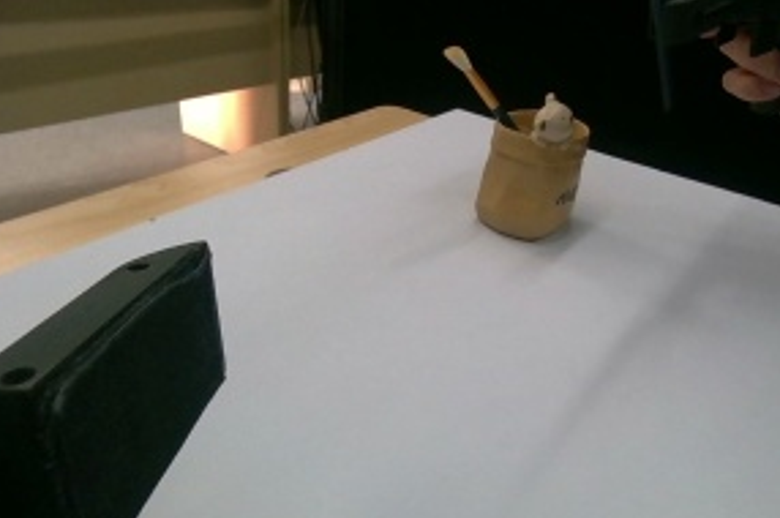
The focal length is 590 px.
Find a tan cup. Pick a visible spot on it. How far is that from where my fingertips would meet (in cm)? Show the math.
Where the fingertips would meet: at (499, 264), depth ≈ 11.2 cm
Tan cup: at (530, 181), depth ≈ 42.5 cm
Forward = object depth - fingertip depth = 42.5 - 11.2 = 31.3 cm
Right of the fingertips ≈ 5.0 cm
Down from the fingertips ≈ -5.4 cm
Distance = √(forward² + right² + down²) = √(31.3² + 5.0² + (-5.4)²) = 32.2 cm
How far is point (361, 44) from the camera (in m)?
1.551
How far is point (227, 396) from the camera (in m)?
0.281
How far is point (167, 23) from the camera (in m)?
1.582
